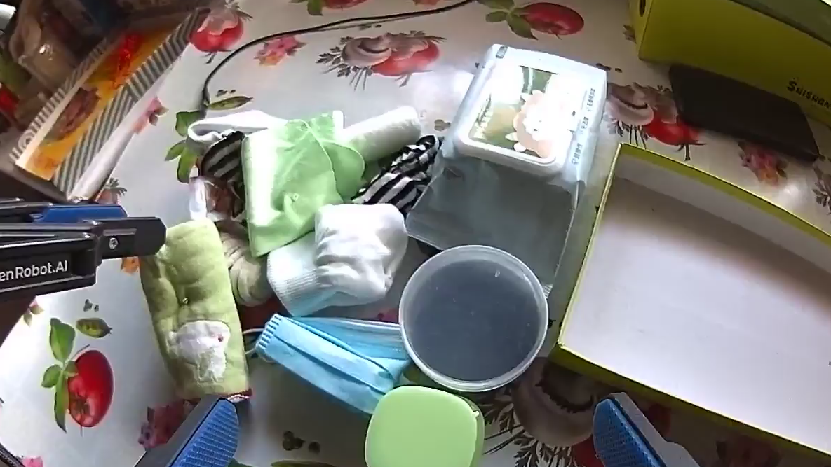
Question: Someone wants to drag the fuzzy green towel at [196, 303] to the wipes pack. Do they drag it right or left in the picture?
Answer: right

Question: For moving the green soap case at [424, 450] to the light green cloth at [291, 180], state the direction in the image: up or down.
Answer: up

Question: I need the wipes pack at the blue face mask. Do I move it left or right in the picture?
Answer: left

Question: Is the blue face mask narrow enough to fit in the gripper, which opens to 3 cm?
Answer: no

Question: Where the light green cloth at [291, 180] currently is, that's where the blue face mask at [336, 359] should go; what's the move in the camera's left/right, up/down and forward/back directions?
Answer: 3.4 cm to the left, 10.4 cm up, 2.8 cm forward

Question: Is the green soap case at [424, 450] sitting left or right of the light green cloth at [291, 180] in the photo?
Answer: right

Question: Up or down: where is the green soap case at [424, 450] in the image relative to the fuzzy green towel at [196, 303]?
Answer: down

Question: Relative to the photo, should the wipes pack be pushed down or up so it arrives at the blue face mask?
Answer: down

